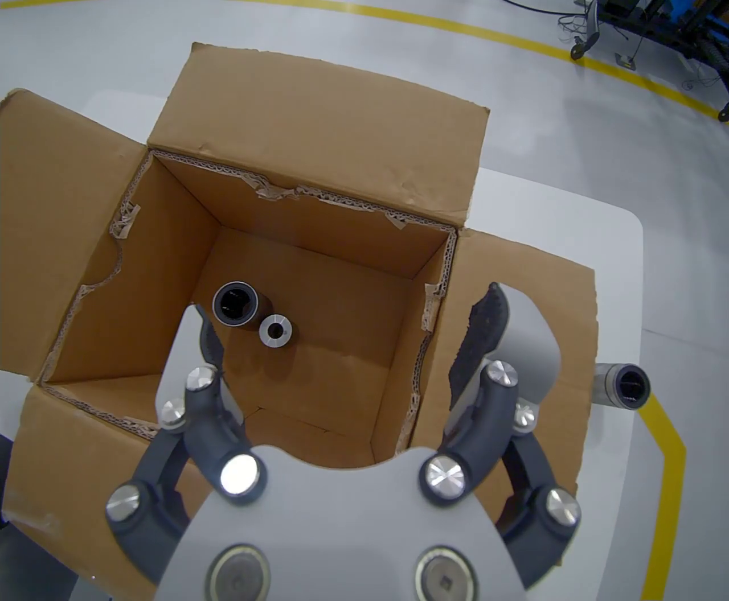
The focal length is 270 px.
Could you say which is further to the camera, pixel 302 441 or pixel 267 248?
pixel 267 248

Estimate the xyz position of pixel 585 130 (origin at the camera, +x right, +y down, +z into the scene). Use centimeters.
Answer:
(116.1, -80.0, 124.3)

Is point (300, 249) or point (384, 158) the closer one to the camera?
point (384, 158)

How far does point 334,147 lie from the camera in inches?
9.34

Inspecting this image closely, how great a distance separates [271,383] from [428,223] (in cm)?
26.8

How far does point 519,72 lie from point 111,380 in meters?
1.98

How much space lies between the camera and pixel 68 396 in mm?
202

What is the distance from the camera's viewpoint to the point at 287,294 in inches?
14.57

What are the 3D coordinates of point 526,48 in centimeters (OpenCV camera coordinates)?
(96.8, -134.8, 137.1)

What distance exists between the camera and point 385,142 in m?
0.24

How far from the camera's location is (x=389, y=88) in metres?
0.24

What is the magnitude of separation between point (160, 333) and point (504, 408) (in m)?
0.38

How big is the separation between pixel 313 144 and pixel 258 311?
180 mm

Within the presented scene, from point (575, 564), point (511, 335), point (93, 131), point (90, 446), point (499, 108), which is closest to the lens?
point (511, 335)

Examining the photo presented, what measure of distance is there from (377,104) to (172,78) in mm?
1602

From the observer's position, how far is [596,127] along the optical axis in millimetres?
1252

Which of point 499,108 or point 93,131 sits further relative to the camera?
point 499,108

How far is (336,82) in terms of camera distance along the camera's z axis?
244mm

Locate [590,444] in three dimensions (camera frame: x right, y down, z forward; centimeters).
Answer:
(31.2, 20.3, 32.8)

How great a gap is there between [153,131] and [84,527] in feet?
1.10

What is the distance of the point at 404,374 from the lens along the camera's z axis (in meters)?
0.26

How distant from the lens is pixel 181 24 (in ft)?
4.43

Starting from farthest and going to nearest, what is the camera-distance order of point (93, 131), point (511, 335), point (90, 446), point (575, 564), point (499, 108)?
1. point (499, 108)
2. point (575, 564)
3. point (93, 131)
4. point (90, 446)
5. point (511, 335)
